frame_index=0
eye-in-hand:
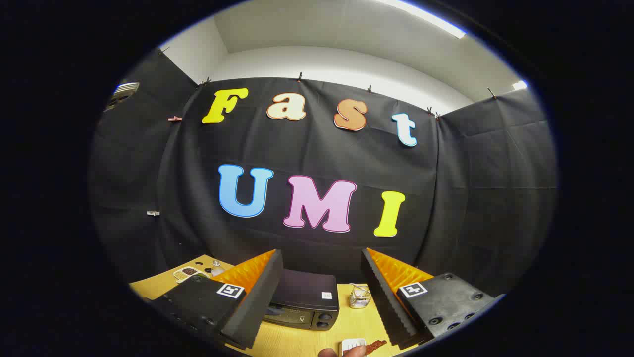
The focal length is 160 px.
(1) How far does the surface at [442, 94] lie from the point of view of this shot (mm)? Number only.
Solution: 1041
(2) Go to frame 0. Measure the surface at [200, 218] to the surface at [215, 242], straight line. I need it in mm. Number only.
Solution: 179
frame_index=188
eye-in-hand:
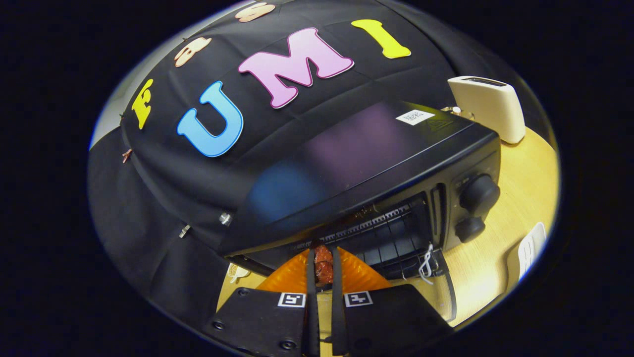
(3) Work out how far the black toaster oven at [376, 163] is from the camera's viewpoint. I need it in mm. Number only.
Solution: 107
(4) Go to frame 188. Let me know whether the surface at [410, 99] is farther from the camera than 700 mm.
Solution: No
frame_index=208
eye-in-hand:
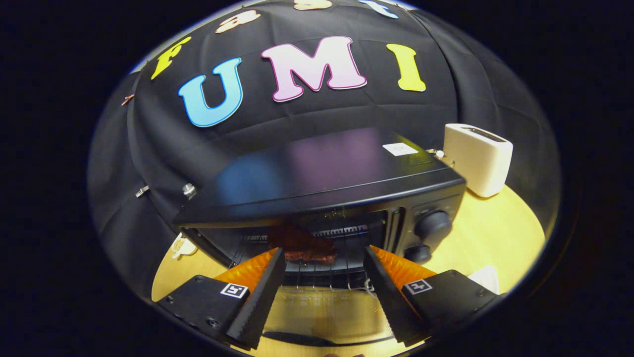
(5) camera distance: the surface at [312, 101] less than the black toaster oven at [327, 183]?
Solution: No
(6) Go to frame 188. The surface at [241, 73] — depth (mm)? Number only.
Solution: 401
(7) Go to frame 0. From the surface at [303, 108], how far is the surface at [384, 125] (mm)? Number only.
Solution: 520
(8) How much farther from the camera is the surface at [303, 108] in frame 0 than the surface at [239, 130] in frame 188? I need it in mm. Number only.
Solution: 345
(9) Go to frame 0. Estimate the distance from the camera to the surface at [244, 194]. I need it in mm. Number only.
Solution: 787
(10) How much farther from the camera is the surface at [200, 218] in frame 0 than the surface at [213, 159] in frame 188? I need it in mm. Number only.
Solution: 147
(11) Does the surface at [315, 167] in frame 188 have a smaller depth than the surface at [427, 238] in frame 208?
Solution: No
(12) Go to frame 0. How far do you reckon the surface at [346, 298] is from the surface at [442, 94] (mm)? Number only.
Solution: 2054
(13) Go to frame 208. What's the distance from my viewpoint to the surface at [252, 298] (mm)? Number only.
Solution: 61
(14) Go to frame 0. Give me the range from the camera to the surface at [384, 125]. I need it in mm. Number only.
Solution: 921
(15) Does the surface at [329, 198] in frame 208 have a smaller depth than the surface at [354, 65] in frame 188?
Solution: Yes
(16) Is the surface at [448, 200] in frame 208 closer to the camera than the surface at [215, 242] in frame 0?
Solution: Yes
